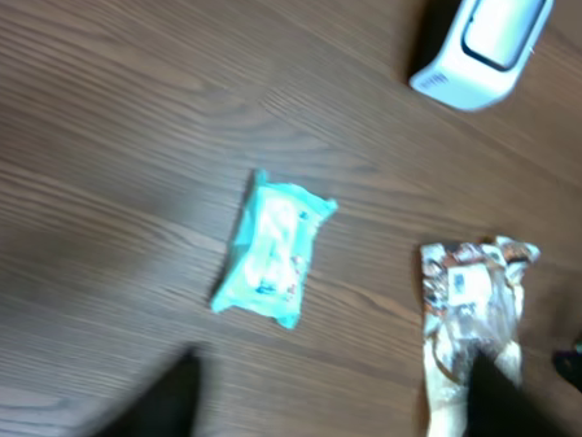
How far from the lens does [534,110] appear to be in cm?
49.4

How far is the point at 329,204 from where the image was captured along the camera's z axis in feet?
1.27

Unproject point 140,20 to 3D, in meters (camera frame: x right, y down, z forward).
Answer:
(-0.123, -0.162, 0.347)

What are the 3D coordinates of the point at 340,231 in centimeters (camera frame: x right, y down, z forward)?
(4.9, 1.3, 41.7)

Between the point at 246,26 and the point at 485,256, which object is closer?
the point at 246,26

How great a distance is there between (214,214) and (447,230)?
256mm

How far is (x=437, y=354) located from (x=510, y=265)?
0.428ft

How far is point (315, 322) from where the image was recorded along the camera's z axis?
41.3 centimetres

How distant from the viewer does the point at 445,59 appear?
37.9 cm

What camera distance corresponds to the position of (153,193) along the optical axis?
35.8 centimetres

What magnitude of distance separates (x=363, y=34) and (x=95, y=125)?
263 mm

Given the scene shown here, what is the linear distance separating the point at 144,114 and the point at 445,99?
296 millimetres

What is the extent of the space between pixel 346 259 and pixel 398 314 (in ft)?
0.29

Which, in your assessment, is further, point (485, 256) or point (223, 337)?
point (485, 256)

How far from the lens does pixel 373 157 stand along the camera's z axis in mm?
425

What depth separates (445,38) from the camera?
379 mm

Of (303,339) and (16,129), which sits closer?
(16,129)

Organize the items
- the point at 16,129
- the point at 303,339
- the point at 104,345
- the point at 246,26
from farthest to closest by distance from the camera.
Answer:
the point at 303,339 → the point at 246,26 → the point at 104,345 → the point at 16,129

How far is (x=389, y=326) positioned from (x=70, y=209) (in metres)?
0.32

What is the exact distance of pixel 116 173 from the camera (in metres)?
0.35

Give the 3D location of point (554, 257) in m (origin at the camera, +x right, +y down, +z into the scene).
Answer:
(0.334, 0.049, 0.518)

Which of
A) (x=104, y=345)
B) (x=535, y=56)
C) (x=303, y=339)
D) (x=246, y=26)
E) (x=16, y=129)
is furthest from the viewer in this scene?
(x=535, y=56)

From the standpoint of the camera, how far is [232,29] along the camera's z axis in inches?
14.65
